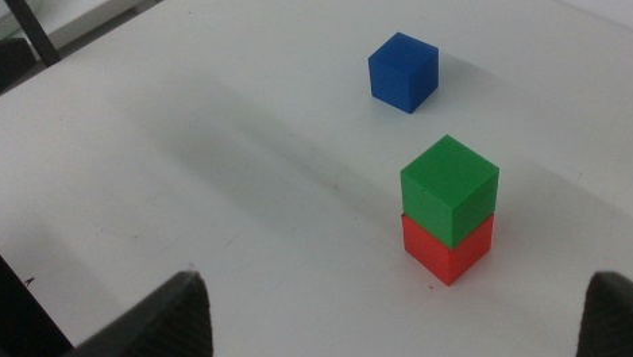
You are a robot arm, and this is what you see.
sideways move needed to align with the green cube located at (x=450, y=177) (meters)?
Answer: right by 0.054
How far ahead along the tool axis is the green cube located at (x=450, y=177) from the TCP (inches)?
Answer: 11.6
